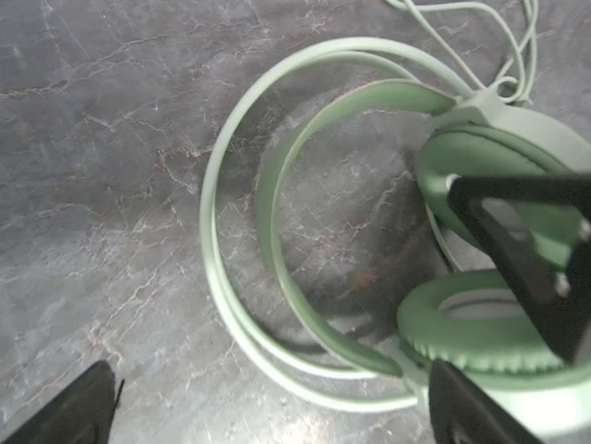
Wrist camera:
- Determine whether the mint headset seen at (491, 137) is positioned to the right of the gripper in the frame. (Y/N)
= Y.
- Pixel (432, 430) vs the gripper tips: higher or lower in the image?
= Lower.
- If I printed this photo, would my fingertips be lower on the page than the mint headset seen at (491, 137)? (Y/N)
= Y.
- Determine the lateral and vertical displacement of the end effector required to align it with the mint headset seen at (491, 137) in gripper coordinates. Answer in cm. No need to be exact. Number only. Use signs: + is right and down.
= [11, -3]
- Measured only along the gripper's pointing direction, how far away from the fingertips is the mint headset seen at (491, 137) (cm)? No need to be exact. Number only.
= 10
